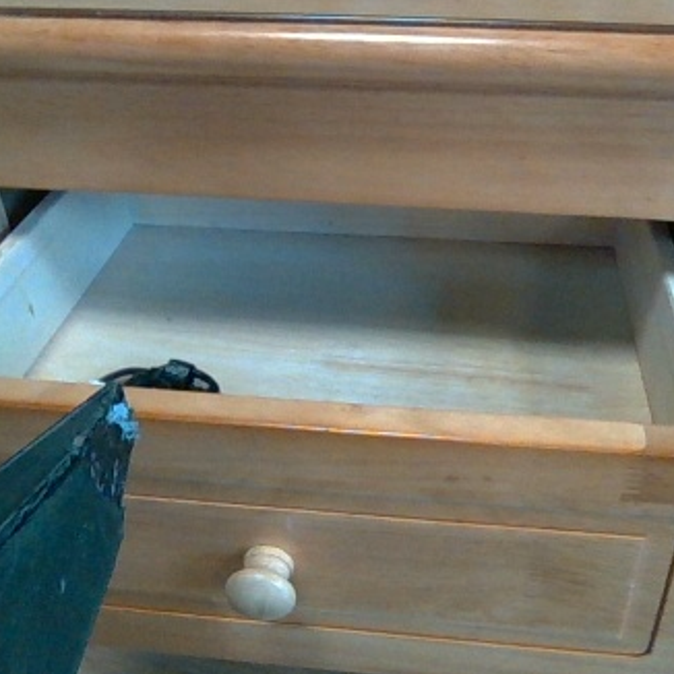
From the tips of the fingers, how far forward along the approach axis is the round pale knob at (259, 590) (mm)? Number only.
107

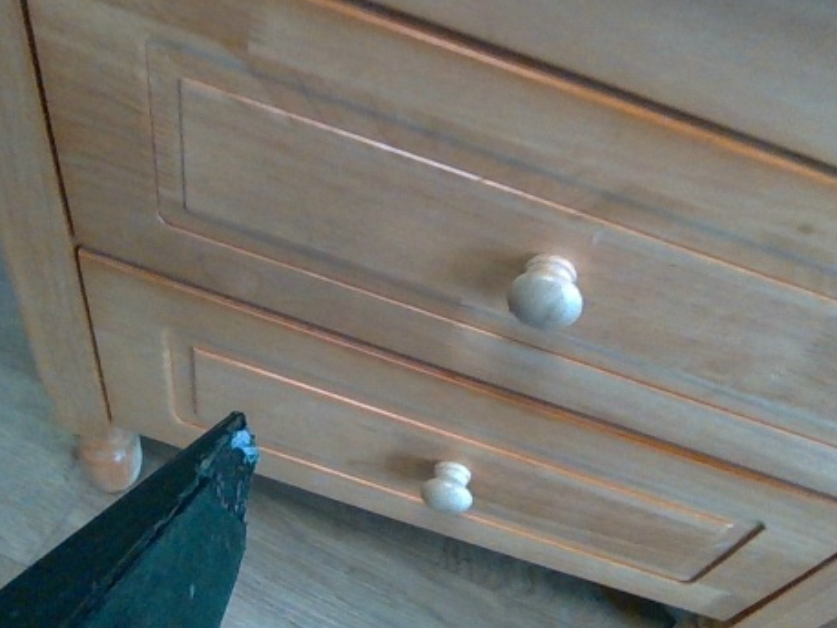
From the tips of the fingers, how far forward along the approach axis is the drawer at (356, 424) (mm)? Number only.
189

